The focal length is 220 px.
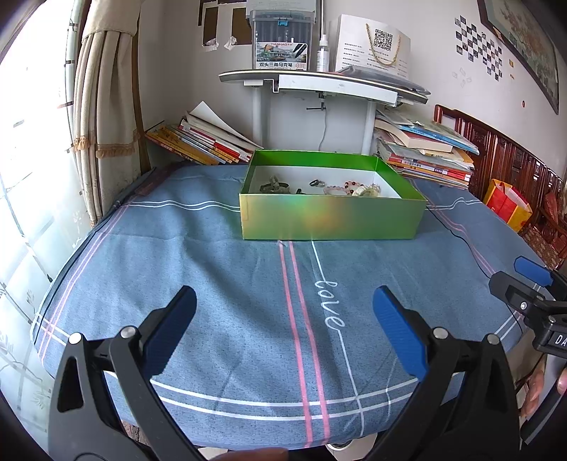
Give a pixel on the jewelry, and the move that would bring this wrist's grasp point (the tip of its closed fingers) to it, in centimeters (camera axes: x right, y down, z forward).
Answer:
(326, 186), offset (9.3, -11.8, 33.0)

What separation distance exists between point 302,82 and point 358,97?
0.120 meters

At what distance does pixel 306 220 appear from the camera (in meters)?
0.290

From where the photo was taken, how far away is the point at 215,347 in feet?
0.576

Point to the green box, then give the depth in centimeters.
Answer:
(329, 220), 29.1 centimeters

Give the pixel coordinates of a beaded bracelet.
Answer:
(349,187)

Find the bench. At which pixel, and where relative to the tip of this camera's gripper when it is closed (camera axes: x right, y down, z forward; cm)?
(213, 270), offset (-8.7, 2.1, 12.7)

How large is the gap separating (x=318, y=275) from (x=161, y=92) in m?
0.683

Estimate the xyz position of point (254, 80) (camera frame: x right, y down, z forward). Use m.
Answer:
(-0.056, -0.281, 0.355)

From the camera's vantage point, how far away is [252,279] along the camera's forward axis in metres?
0.251

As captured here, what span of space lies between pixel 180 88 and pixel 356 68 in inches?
20.47

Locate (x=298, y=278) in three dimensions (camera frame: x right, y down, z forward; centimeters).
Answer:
(1.9, 6.4, 25.5)

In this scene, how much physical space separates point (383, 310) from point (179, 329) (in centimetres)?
9.8

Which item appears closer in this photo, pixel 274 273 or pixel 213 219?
pixel 274 273

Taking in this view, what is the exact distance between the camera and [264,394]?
142 mm

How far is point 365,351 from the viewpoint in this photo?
174 millimetres

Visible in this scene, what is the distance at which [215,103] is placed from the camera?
586 mm

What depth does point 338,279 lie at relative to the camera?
252 millimetres

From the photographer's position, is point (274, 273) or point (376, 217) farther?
point (376, 217)

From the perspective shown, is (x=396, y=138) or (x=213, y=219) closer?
(x=213, y=219)

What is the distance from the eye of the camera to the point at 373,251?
29.6cm
